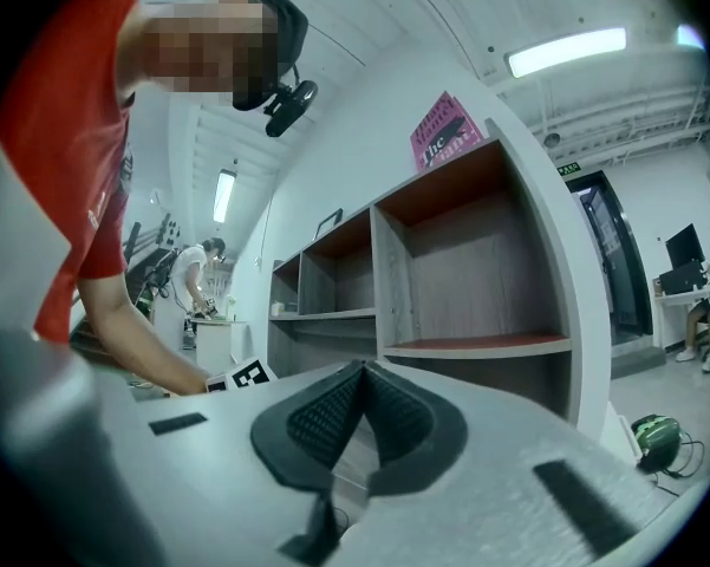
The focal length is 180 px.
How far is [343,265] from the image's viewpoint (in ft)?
1.946

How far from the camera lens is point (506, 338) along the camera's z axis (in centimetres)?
20.3

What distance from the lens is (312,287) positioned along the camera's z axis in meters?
0.551

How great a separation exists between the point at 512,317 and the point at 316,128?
1.785 m

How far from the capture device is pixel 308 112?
1179 mm

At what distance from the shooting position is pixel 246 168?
1.841m

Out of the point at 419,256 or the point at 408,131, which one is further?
the point at 408,131

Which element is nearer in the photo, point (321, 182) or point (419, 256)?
point (419, 256)

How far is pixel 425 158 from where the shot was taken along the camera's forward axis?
33.0 centimetres

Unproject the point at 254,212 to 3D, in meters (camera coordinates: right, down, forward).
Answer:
(-1.645, -1.147, 2.573)

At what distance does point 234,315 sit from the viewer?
1.971 meters

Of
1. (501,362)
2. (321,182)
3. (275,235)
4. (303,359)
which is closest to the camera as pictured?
(501,362)

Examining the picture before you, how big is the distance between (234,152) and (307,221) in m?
1.821

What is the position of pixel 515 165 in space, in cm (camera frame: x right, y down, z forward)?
(20.2, -14.7, 14.9)

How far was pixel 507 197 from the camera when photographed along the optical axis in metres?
0.244

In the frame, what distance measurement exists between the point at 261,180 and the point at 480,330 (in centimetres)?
277.2

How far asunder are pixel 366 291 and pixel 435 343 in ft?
0.842

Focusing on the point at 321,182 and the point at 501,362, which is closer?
the point at 501,362

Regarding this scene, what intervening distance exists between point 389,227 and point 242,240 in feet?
11.648

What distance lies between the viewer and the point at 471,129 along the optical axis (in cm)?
20.7

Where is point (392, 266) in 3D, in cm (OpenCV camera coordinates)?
(7.2, -3.3, 33.3)

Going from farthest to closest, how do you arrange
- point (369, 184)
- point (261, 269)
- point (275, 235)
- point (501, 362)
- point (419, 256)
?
point (261, 269)
point (275, 235)
point (369, 184)
point (419, 256)
point (501, 362)

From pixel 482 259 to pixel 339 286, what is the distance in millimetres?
428
